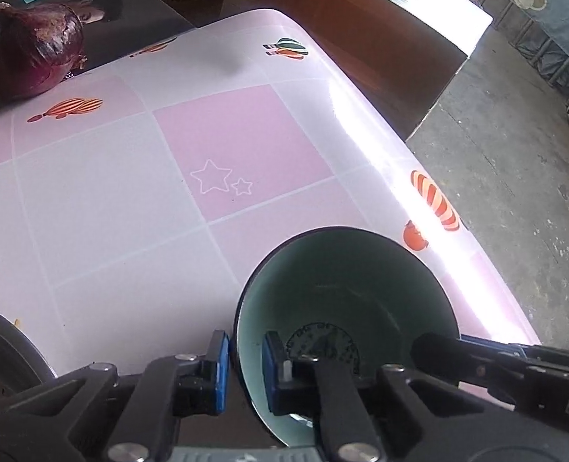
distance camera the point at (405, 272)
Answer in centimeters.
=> 18.0 cm
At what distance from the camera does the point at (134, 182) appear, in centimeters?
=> 22.6 cm
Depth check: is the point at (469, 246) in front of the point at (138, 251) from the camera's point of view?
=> No
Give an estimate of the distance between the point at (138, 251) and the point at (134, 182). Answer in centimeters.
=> 4.7 cm
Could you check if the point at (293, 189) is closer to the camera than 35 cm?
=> Yes
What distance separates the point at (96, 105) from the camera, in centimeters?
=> 25.0 cm
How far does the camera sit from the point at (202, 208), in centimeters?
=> 23.0 cm
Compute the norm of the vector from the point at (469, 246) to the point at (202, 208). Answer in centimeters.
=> 20.1 cm
